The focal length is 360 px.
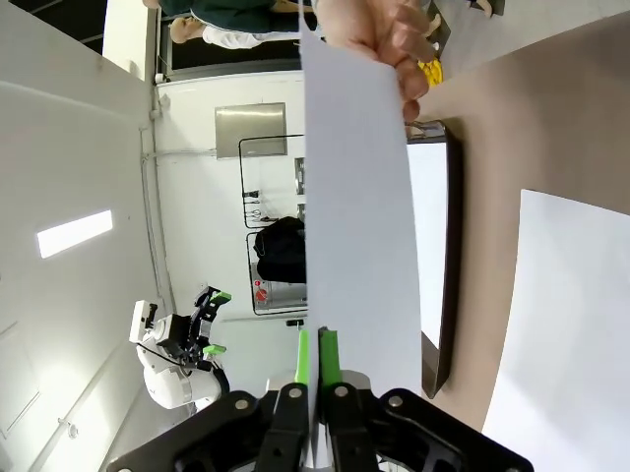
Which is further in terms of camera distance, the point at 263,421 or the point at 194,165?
the point at 194,165

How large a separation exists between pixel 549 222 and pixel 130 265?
3727 millimetres

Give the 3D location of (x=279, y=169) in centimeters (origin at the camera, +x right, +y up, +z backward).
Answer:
(-45.8, 89.8, -406.9)

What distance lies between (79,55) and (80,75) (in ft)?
0.558

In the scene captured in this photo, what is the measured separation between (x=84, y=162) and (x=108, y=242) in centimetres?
78.7

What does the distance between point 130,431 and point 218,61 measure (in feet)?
13.613

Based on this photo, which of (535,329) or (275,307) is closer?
(535,329)

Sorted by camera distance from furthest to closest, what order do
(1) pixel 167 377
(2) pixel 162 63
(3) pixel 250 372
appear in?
(3) pixel 250 372 > (2) pixel 162 63 > (1) pixel 167 377

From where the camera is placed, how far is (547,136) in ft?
0.789

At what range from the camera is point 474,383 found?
0.393 metres

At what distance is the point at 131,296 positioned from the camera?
3264 millimetres

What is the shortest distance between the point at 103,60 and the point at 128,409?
323.1cm

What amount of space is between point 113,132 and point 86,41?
1.665 meters

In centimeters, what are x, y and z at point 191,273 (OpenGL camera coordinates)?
(-160.7, -34.9, -429.8)

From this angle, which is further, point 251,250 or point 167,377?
point 251,250

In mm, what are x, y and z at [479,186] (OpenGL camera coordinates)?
(179, 67, -362)

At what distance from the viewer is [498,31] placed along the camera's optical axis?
135.7 centimetres

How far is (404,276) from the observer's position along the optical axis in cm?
17.5

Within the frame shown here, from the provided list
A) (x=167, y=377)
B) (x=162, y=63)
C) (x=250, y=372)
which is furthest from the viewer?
(x=250, y=372)

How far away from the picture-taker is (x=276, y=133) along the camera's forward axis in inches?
156.38

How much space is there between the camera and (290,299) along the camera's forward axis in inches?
177.45

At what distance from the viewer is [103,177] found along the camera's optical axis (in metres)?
2.791

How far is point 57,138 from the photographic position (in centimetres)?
201.2
